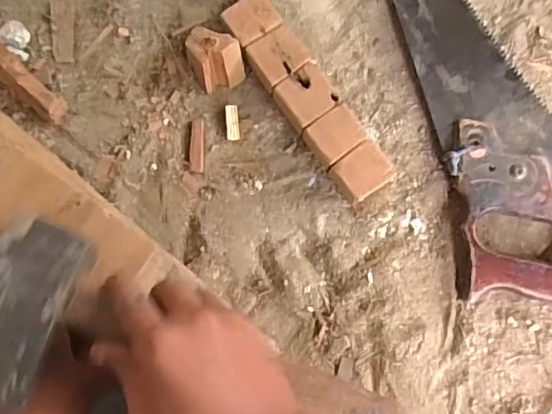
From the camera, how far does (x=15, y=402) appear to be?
0.296 meters

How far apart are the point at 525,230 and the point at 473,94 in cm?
11.5

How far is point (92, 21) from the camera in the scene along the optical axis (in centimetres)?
44.3

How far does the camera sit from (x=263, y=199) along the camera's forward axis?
0.449 metres

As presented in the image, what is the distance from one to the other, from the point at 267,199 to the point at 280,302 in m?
0.084

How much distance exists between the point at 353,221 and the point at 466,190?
0.090 meters

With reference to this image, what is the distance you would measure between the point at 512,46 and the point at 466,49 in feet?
0.145

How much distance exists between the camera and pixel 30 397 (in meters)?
0.299

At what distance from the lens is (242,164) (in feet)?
1.506

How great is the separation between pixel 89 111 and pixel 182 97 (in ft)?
0.250

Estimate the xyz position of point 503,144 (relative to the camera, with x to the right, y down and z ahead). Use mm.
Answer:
(176, -48, 430)

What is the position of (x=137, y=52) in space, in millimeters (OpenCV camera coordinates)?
(-114, -127, 447)

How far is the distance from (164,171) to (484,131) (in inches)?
10.09

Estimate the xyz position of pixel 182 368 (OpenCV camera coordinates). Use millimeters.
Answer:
(-45, 77, 261)

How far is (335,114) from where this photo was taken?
0.427 metres

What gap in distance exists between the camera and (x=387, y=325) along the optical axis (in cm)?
43.2

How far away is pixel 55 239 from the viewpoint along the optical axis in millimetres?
322

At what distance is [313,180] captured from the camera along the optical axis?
1.481ft
